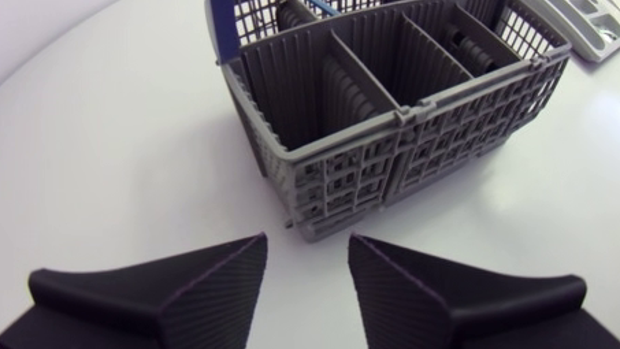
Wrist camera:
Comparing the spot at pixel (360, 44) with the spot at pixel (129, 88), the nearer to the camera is the spot at pixel (360, 44).
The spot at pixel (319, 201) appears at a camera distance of 0.16 m.
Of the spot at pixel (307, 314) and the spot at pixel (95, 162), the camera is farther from the spot at pixel (95, 162).
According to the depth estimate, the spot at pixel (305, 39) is 0.18 m from the camera.
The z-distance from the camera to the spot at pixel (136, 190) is 0.24 m.
